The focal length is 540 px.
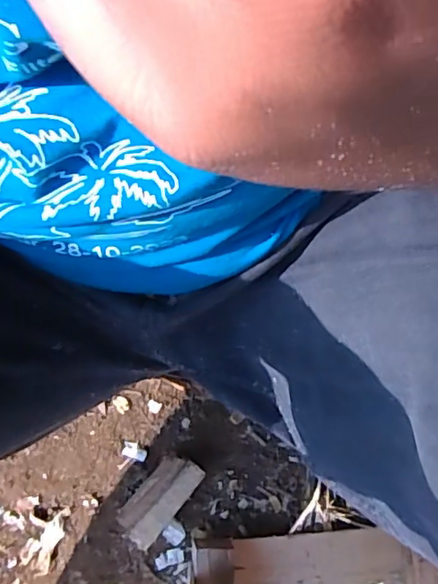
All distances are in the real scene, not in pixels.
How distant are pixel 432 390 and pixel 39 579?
1.439 feet

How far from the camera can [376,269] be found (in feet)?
0.99

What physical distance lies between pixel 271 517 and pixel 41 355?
32.2cm

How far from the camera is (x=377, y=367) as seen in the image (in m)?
0.29

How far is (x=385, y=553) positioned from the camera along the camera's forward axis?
0.53 meters

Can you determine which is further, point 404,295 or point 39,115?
point 404,295

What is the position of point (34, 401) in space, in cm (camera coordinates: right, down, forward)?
(-11.5, 6.9, 35.4)

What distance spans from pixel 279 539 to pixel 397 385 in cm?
31.5

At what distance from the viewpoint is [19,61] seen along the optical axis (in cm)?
20.2

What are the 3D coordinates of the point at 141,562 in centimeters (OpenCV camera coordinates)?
(-7.3, 26.1, 53.4)

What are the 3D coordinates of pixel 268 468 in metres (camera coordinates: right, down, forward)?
(0.053, 0.182, 0.560)

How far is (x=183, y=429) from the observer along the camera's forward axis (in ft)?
1.83

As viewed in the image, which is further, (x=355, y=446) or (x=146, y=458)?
(x=146, y=458)

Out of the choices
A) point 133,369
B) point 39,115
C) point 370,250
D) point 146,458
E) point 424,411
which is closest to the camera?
point 39,115

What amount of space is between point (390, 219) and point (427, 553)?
0.662 feet

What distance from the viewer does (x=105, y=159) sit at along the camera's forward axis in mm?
243

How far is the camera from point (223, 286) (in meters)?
0.33

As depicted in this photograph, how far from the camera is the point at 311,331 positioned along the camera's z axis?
1.093 ft

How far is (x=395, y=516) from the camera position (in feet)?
1.08

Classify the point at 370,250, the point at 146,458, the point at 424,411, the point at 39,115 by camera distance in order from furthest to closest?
1. the point at 146,458
2. the point at 370,250
3. the point at 424,411
4. the point at 39,115

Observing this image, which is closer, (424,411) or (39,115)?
(39,115)

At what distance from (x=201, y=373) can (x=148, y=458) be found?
0.20 metres

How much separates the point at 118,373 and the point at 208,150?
333 mm
